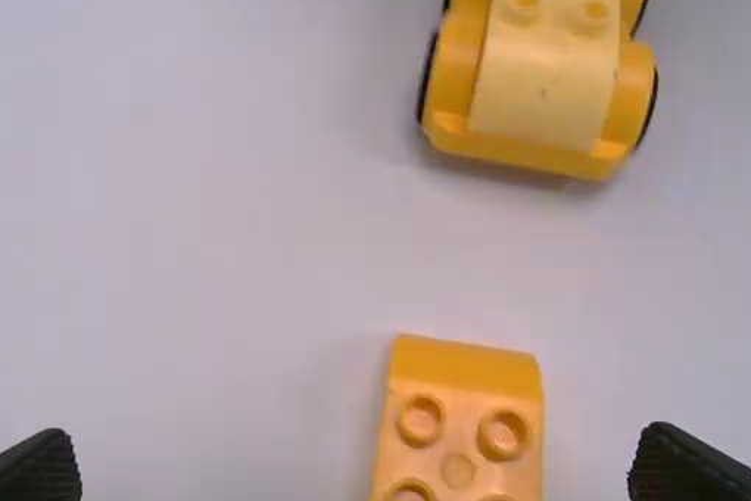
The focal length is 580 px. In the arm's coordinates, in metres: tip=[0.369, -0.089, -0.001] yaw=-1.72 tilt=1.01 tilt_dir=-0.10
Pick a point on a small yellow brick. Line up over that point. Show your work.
Small yellow brick: at (457, 487)
Spot straight below the gripper: (363, 475)
Offset right in the image ≈ 0.018 m
Offset up in the image ≈ -0.002 m
Image right, in the arm's axes = (cos(yaw), sin(yaw)) = (cos(-1.72), sin(-1.72)) = (-0.149, -0.989)
Image up, in the arm's axes = (-sin(yaw), cos(yaw)) = (0.989, -0.149)
Move = offset right × image right + offset up × image up = 0.018 × (-0.149, -0.989) + (-0.002) × (0.989, -0.149) = (-0.005, -0.018) m
Target = tip + move = (0.369, -0.089) + (-0.005, -0.018) = (0.364, -0.107) m
Distance to move = √((-0.005)² + (-0.018)²) = 0.019 m
Lined up already (within 0.02 m)? 0.019 < 0.02, so yes
